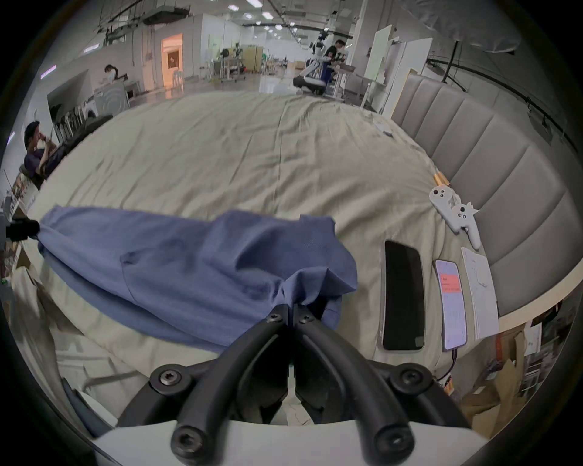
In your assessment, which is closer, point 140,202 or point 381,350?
point 381,350

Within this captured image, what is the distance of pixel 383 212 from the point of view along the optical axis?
0.929 ft

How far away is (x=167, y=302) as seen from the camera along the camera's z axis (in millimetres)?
146

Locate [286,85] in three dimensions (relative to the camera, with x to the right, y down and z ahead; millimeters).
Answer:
(-140, -3703, 3286)

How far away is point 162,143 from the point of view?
333mm

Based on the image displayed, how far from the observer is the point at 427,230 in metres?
0.281

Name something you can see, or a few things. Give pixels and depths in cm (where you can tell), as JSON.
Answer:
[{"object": "padded headboard", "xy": [504, 177]}, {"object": "white controller", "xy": [453, 214]}, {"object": "shirt", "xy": [189, 268], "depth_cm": 17.5}]

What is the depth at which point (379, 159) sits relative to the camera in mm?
405

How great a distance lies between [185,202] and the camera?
23.6cm

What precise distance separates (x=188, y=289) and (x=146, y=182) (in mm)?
255

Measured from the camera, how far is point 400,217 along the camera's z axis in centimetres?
28.6

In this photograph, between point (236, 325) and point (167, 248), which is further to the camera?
point (167, 248)

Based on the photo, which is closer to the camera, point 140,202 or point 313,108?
point 140,202

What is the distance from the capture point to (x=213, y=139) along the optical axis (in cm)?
35.4

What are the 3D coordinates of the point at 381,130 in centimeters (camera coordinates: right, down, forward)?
(36.6, -41.9, 56.3)

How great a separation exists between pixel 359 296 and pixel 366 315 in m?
0.026

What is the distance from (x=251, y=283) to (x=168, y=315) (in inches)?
3.95

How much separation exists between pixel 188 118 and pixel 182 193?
16.78 inches
